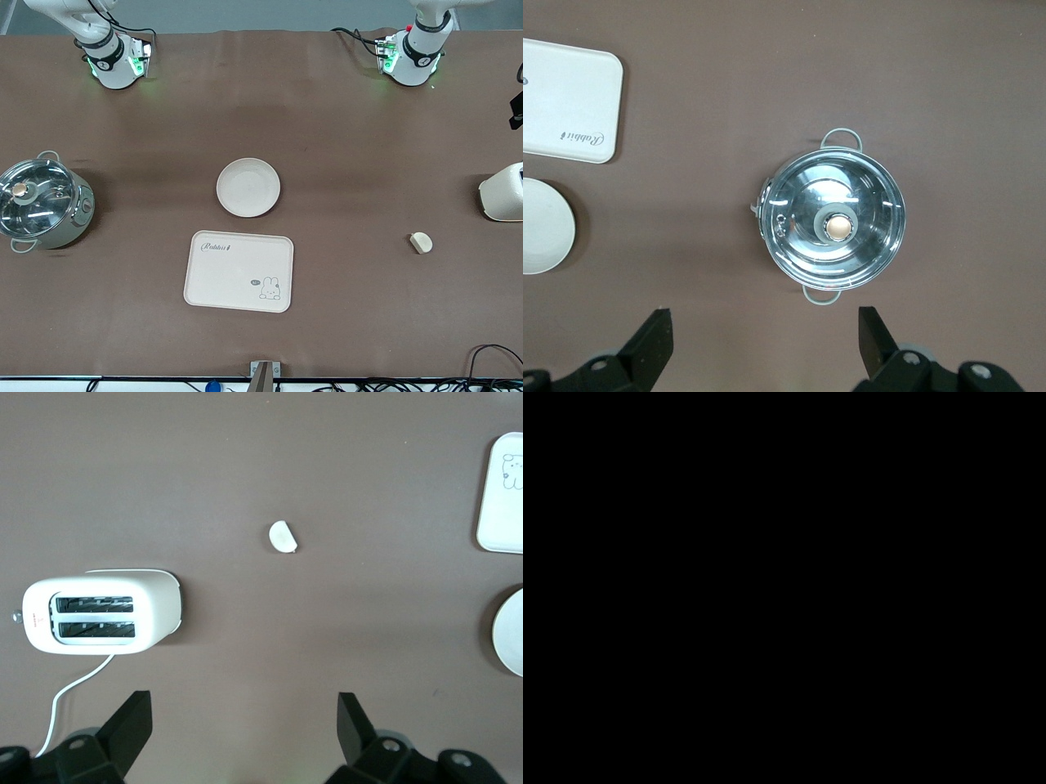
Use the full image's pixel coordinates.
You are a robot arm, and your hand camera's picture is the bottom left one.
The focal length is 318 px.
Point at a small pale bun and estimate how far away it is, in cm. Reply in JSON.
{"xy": [282, 537], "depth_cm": 60.5}
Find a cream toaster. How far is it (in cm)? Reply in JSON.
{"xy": [102, 614], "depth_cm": 53.2}
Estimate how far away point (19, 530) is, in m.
0.65
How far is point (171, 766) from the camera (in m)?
0.71
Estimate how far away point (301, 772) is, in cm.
70.2
